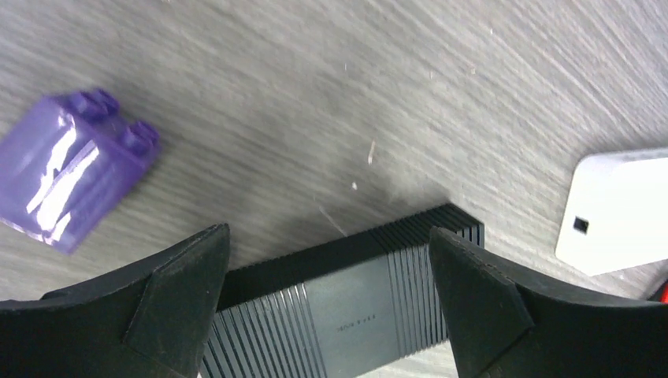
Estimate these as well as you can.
| depth difference (the spot at pixel (353, 95) farther than the purple brick at (71, 178)) (cm) | 5 |
| camera proximity the spot at pixel (53, 60) vs the spot at pixel (124, 279) | spot at pixel (124, 279) |
| the spot at pixel (461, 324) distance to camera (cm) | 11 |
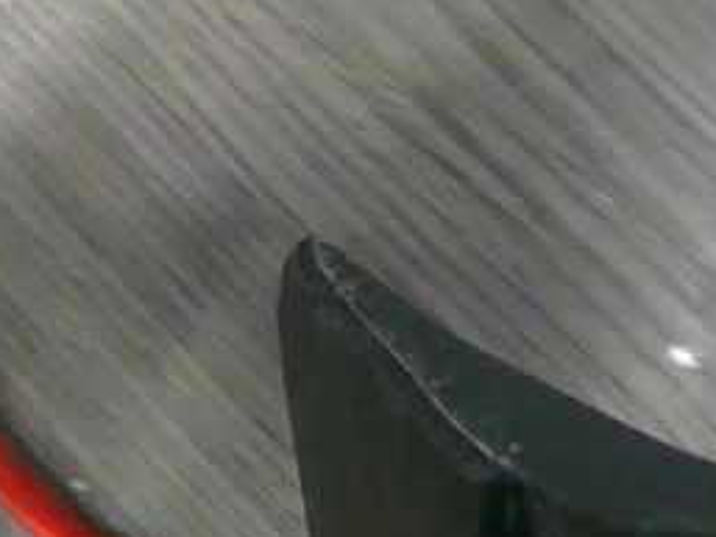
| depth difference (the spot at pixel (9, 73) farther than the spot at pixel (366, 485)) (cm) | 4 |
| camera proximity the spot at pixel (335, 507) vs the spot at pixel (179, 321) | spot at pixel (335, 507) |
| the spot at pixel (98, 432) distance to camera (cm) | 16 |
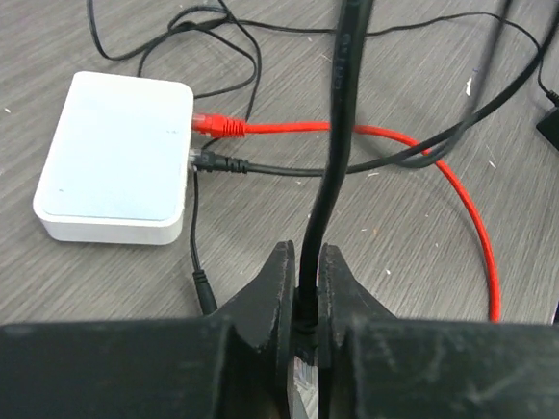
| depth difference (the red connector at (215, 123) farther than the white box at (112, 154)) (cm) | 4 |
| camera proximity the spot at pixel (489, 110) vs the spot at pixel (449, 211) | spot at pixel (449, 211) |
| the spot at pixel (436, 248) distance to camera (cm) | 30 |
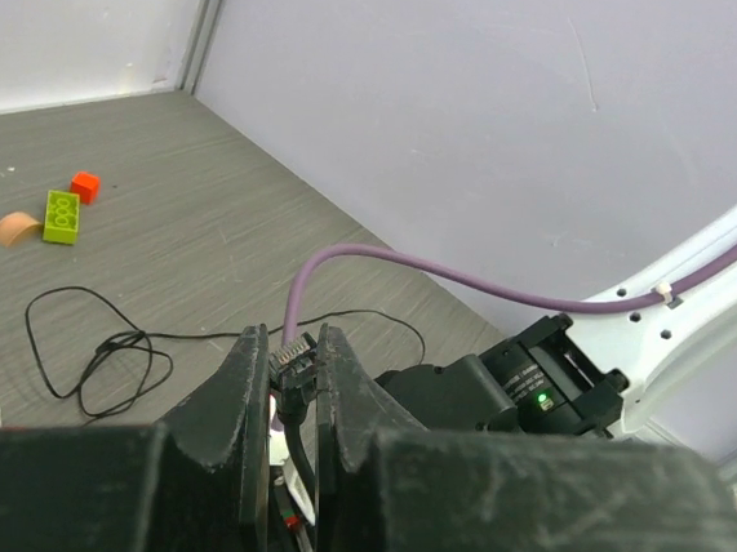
| depth difference (the spot at pixel (466, 138) farther than the spot at pixel (150, 259)) (cm) | 19 |
| camera proximity the spot at pixel (236, 161) vs the spot at pixel (676, 306) | spot at pixel (676, 306) |
| the spot at pixel (315, 78) distance to camera (cm) | 86 |
